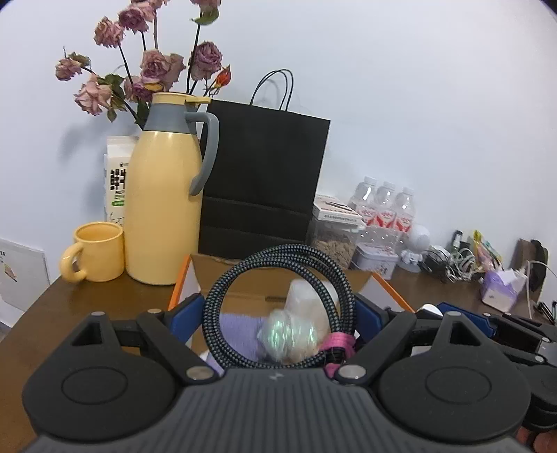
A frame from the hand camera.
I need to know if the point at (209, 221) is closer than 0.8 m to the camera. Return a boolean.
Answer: true
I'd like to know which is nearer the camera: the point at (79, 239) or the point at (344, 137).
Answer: the point at (79, 239)
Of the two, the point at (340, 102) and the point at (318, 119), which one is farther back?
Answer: the point at (340, 102)
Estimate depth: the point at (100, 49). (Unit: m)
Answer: 0.444 m
